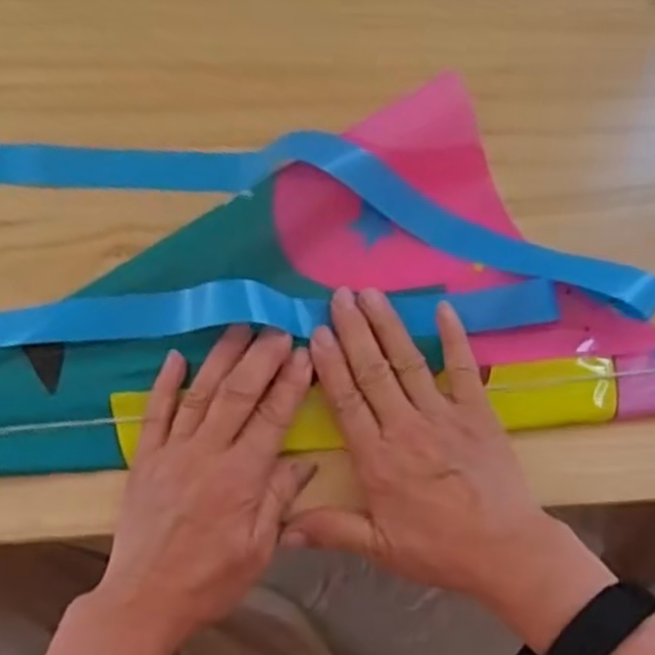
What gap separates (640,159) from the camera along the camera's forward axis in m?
0.518

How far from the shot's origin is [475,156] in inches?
18.83

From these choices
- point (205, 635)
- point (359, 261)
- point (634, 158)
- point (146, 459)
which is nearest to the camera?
point (146, 459)

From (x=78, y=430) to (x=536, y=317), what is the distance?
27.1 centimetres

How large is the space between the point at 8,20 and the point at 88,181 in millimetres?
123

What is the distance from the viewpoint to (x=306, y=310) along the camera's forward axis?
18.03 inches

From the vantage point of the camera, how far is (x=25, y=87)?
53.3cm

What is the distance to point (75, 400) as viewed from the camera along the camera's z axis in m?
0.448

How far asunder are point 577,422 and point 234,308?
206mm

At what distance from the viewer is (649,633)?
30.4cm

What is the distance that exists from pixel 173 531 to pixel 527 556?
0.175 metres

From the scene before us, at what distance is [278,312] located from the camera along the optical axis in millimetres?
455

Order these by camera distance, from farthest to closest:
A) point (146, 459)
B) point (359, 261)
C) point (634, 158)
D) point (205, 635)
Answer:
1. point (205, 635)
2. point (634, 158)
3. point (359, 261)
4. point (146, 459)

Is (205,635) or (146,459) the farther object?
(205,635)

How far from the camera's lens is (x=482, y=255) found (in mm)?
472

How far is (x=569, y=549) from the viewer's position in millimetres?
338

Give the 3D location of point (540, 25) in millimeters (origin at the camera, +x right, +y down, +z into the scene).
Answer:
(139, -188, 539)

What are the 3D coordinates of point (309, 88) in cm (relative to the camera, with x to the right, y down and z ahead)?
(-1.0, -14.7, 53.8)

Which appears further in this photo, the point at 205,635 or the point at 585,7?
the point at 205,635

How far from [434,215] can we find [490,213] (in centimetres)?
3.4

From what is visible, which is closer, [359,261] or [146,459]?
[146,459]

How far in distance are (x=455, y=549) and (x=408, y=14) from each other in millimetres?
353

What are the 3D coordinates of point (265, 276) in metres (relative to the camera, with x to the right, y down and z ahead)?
(-0.035, -0.026, 0.461)
